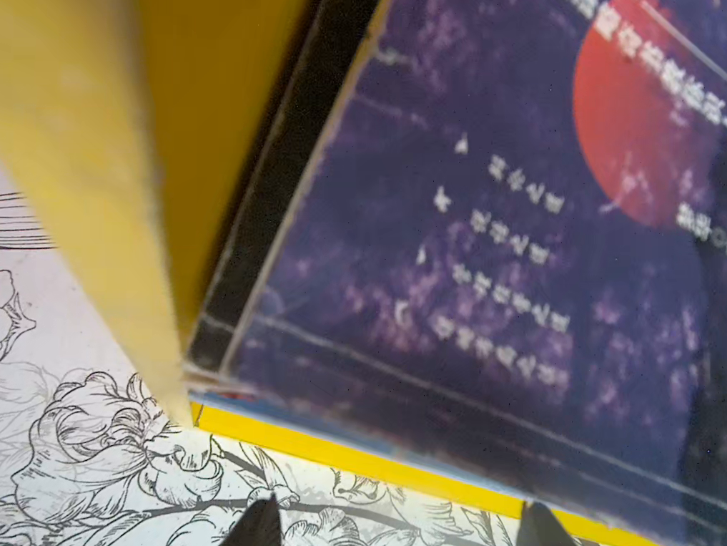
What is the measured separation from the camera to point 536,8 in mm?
73

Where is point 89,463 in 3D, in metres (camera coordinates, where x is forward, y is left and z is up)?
(0.249, 0.131, -0.086)

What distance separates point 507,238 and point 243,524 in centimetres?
6.6

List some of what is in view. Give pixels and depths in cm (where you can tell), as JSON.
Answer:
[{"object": "yellow side panel", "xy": [57, 92]}, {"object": "dark blue book", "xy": [593, 248], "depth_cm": 7.6}]

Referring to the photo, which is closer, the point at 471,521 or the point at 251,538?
the point at 251,538

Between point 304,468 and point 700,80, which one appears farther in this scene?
point 304,468

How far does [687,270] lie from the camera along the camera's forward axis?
0.081 m

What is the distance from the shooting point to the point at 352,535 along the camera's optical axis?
0.272 meters

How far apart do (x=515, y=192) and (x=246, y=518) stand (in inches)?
2.81

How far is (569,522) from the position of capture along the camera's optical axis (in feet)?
1.001

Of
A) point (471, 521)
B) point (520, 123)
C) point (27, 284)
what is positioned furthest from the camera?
point (471, 521)

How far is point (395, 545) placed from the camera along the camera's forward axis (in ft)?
0.908

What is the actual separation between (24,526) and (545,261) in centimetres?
26.5

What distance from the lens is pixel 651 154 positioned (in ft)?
0.263

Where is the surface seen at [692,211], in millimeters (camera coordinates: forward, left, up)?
(83, -60, 11)

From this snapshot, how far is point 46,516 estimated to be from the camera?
9.38 inches

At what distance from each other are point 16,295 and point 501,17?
279 millimetres

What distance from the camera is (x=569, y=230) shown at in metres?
0.075
